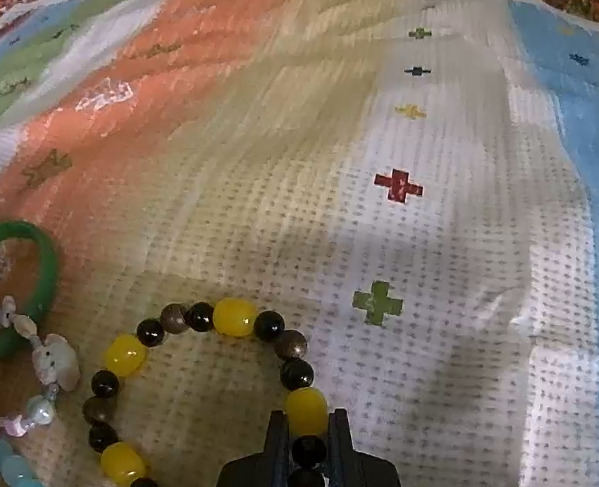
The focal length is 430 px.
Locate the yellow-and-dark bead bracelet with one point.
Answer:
(127, 354)

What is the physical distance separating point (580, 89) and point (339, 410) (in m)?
0.28

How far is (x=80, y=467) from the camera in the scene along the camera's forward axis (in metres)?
0.11

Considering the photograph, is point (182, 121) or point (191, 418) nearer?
point (191, 418)

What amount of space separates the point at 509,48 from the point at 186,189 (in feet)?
0.85

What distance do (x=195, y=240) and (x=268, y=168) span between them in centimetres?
4.8

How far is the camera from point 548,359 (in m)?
0.12

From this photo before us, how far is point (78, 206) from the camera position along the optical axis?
7.47 inches

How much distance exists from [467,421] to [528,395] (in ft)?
0.08

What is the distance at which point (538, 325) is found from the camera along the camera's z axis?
0.13 m

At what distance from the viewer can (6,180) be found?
8.49 inches

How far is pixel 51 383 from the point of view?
130 mm

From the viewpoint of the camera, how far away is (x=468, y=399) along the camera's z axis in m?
0.12

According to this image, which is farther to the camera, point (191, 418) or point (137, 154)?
point (137, 154)

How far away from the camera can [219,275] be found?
154 mm

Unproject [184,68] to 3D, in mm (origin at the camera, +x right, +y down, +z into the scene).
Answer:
(-76, -120, 269)

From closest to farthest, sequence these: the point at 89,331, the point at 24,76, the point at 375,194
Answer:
1. the point at 89,331
2. the point at 375,194
3. the point at 24,76

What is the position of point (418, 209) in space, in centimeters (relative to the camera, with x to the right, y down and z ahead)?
(4.7, -1.4, 16.8)
